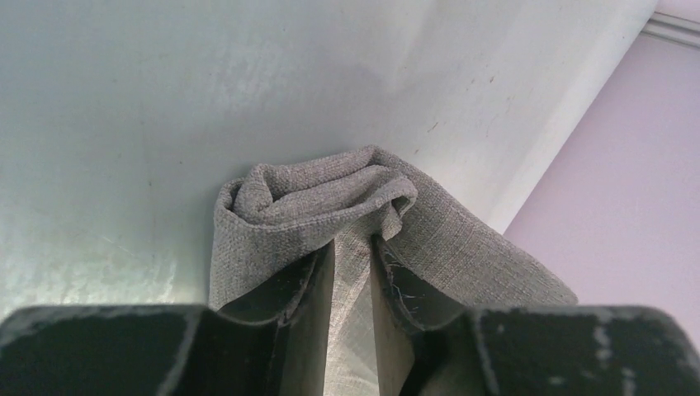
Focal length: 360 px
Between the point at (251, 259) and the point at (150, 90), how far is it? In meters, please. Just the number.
0.052
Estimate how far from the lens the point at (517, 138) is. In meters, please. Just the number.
0.348
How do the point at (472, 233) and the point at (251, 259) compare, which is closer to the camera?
point at (251, 259)
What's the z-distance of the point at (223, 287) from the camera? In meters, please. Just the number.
0.112
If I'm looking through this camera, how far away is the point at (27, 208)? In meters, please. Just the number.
0.067
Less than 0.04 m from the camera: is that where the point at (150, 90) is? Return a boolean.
false
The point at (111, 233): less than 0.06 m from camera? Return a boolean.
false
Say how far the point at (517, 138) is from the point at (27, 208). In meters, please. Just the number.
0.365
